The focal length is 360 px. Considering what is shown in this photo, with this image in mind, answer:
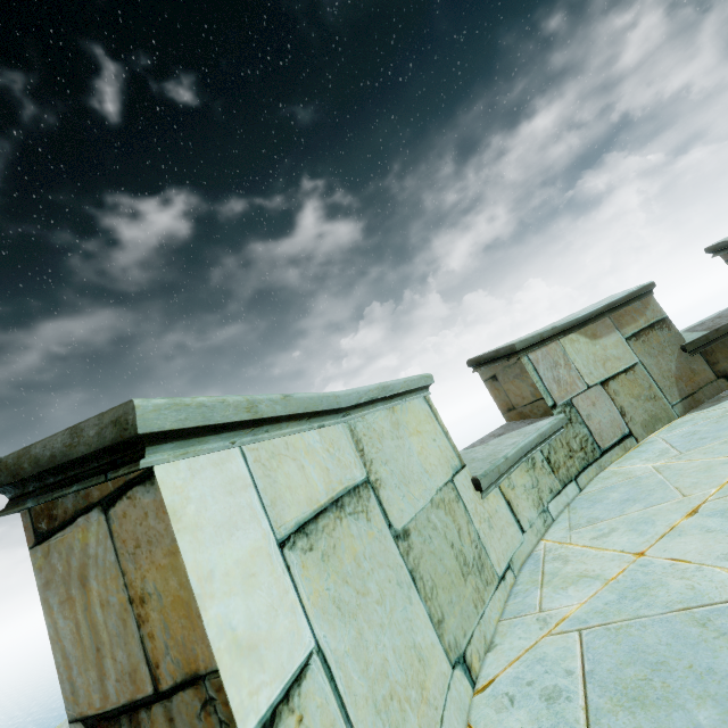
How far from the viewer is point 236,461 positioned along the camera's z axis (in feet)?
3.53

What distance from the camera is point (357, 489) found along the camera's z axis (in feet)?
5.28

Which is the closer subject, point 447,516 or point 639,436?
point 447,516

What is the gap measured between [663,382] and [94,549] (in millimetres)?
5000

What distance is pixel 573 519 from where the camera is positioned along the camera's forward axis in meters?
2.73

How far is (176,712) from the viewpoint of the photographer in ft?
2.59

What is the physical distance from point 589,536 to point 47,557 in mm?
2778

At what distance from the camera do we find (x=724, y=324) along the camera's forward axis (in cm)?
410

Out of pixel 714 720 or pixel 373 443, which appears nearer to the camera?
pixel 714 720

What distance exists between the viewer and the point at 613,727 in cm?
115

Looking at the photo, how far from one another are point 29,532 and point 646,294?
5.51 metres

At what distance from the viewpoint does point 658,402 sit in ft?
12.8

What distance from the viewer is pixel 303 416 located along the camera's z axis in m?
1.48

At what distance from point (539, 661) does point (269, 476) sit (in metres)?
1.45

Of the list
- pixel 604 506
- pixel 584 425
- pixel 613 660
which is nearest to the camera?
pixel 613 660

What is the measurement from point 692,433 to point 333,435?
345 cm

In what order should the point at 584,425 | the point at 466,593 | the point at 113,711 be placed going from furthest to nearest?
the point at 584,425, the point at 466,593, the point at 113,711

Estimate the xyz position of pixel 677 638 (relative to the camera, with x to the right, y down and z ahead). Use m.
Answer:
(1.16, 1.01, 1.34)

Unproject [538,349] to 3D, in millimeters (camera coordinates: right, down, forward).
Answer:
(1802, -147, 3756)

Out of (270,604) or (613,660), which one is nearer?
(270,604)

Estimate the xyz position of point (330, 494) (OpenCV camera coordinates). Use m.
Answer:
(-0.13, 0.50, 1.41)

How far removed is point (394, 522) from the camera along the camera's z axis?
1.73m

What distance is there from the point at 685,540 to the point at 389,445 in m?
1.58
